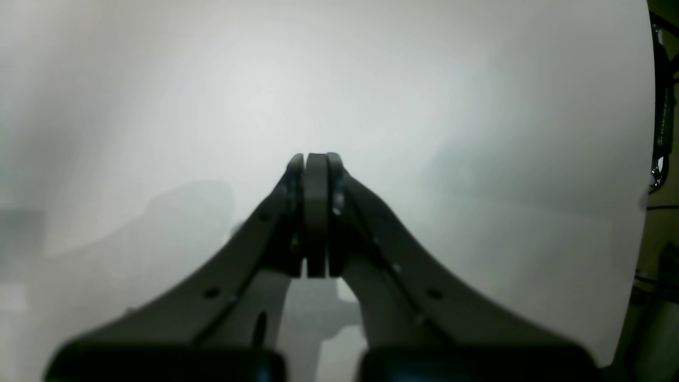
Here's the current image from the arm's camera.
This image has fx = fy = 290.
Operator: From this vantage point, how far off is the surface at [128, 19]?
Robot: approximately 15.4 cm
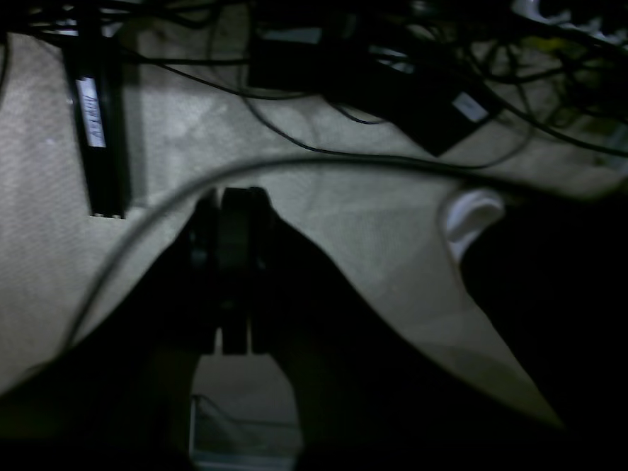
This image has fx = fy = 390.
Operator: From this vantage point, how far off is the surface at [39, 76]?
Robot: approximately 48.3 cm
